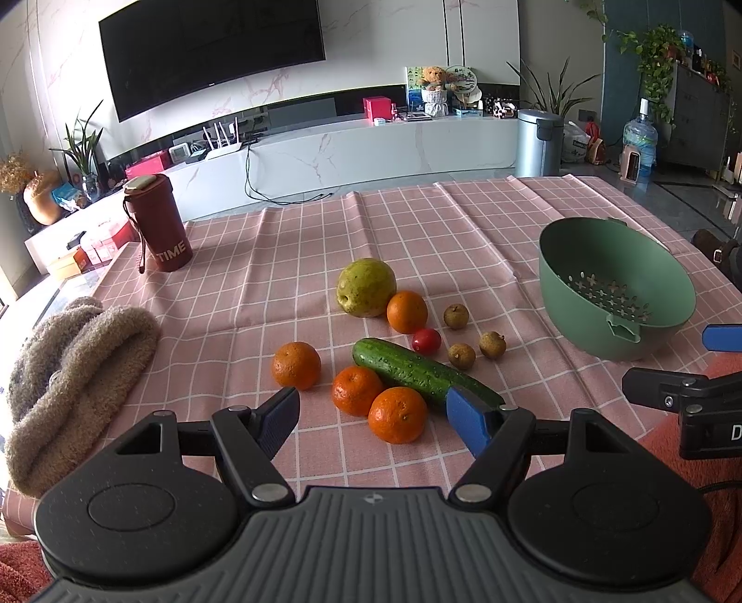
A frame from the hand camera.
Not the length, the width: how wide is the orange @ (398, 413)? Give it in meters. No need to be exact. The orange @ (398, 413): about 0.04 m.
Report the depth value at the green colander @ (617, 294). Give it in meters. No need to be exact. 0.37 m from the camera.
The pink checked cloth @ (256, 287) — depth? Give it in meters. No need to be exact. I'd estimate 0.45 m.
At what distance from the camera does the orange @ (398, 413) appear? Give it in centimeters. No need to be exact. Around 25 cm.
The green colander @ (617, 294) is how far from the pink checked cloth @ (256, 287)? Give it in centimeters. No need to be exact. ~48 cm
